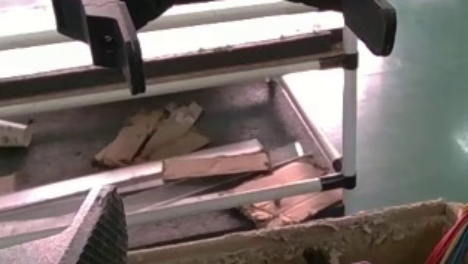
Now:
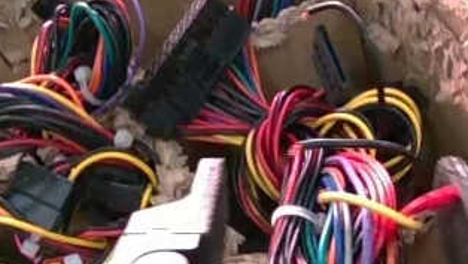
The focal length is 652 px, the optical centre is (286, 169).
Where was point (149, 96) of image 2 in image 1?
out of view
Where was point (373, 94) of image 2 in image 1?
out of view
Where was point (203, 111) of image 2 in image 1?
out of view
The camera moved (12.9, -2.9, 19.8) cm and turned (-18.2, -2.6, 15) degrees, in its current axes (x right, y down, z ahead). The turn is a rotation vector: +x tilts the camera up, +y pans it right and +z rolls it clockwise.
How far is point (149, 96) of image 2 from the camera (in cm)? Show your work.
Same point in image 1: out of view, so can't triangulate
Estimated depth ≈ 21.5 cm
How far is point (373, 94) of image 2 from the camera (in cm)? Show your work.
Same point in image 1: out of view, so can't triangulate
Estimated depth ≈ 21.0 cm
